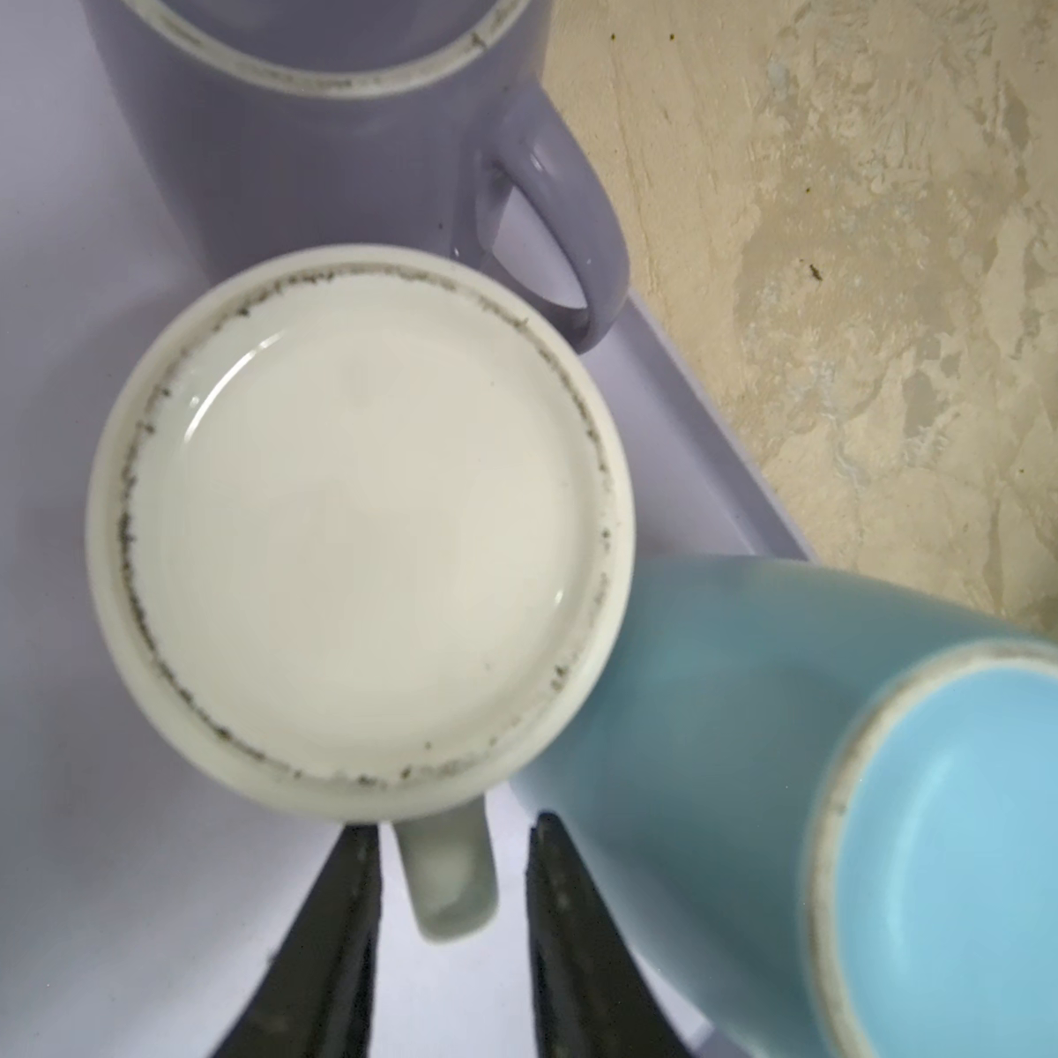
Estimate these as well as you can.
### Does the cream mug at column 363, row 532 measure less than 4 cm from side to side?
no

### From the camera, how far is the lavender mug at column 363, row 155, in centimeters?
9.3 cm

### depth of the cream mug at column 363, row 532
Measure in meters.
0.082 m

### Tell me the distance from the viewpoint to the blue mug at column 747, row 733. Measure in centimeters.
7.7 cm

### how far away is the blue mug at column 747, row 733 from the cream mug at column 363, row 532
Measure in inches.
2.2 in

